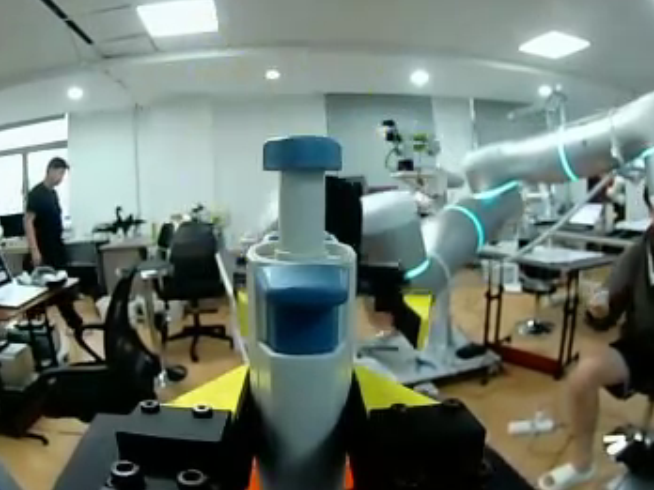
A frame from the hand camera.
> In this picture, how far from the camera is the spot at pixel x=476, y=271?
509 centimetres.
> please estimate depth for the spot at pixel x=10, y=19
186 centimetres.
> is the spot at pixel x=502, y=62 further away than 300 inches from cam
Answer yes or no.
No.
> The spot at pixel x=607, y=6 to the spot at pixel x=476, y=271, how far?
365 centimetres.
